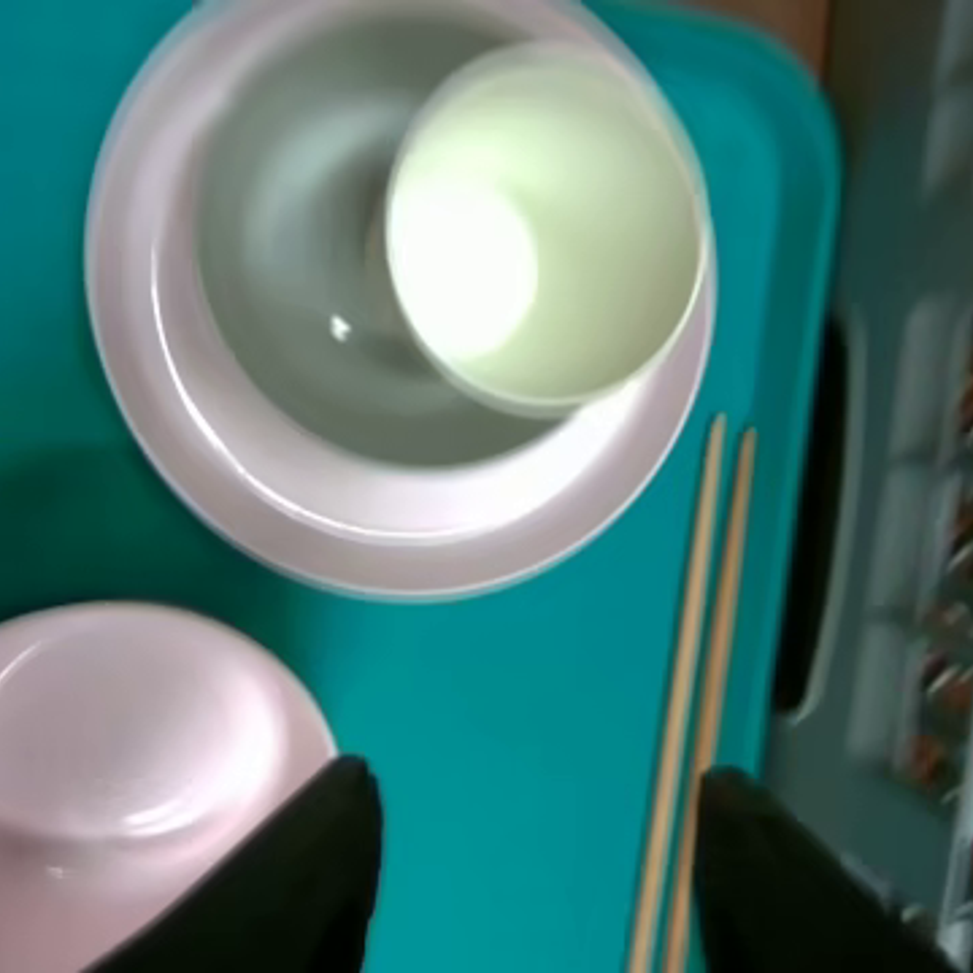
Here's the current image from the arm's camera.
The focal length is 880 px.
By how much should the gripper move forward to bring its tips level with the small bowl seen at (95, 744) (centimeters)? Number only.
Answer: 12.6
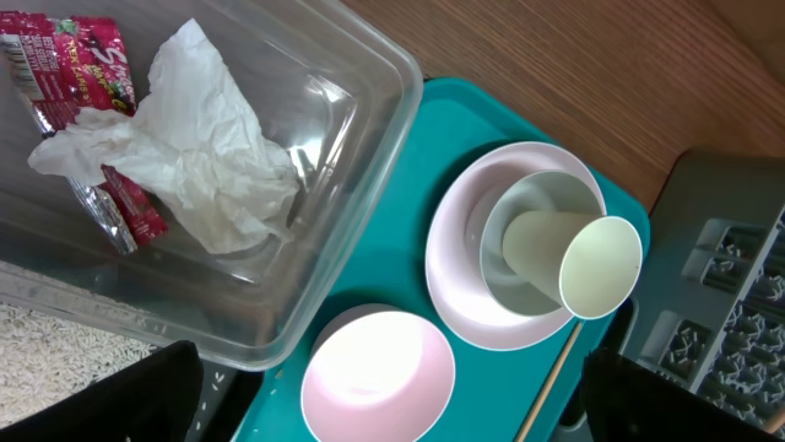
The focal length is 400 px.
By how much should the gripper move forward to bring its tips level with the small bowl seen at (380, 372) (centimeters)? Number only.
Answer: 17.5
